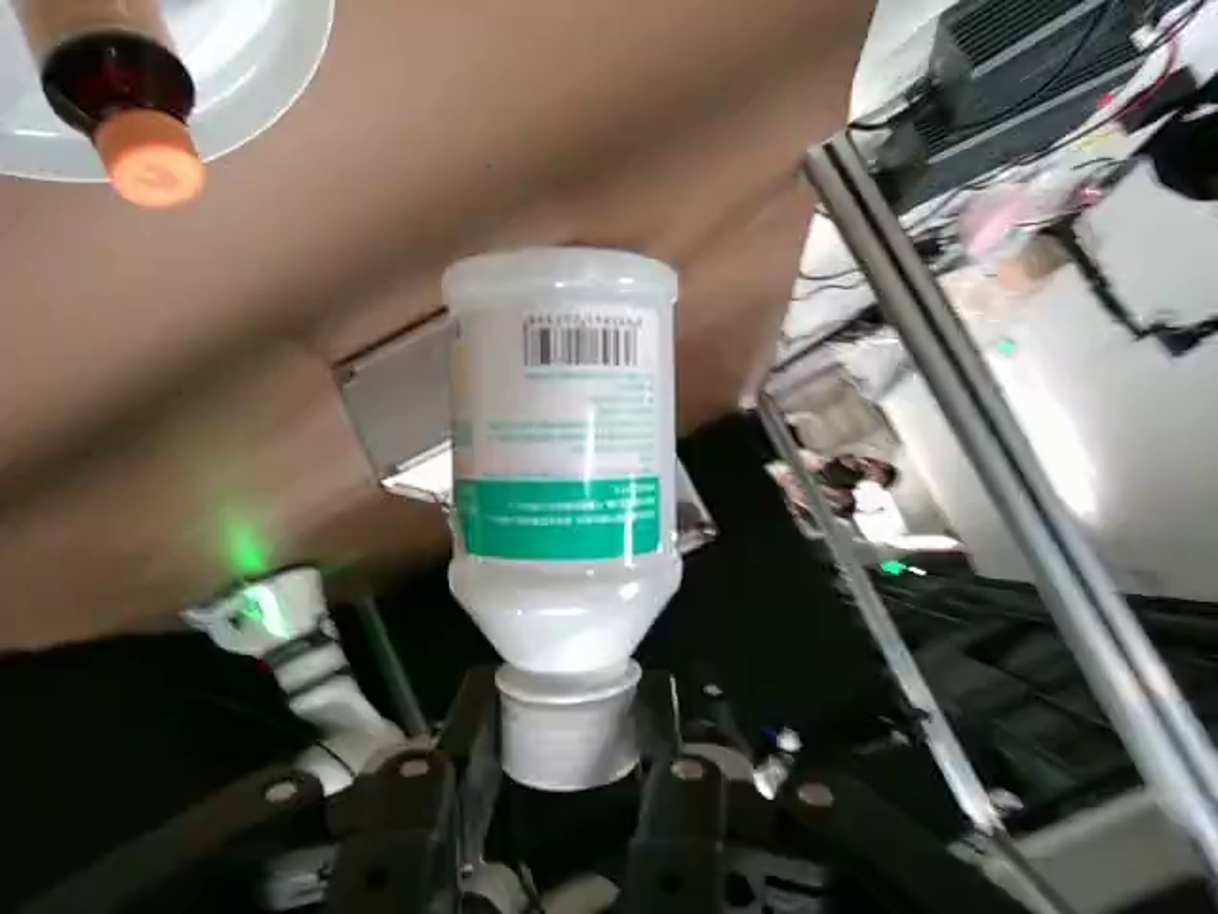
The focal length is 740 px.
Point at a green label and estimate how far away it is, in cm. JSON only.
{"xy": [514, 518], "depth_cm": 12.5}
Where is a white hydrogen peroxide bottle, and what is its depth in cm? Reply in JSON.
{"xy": [564, 570], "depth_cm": 12.5}
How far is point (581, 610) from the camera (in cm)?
12.5
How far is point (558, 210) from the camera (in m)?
0.59
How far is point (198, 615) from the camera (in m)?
1.24
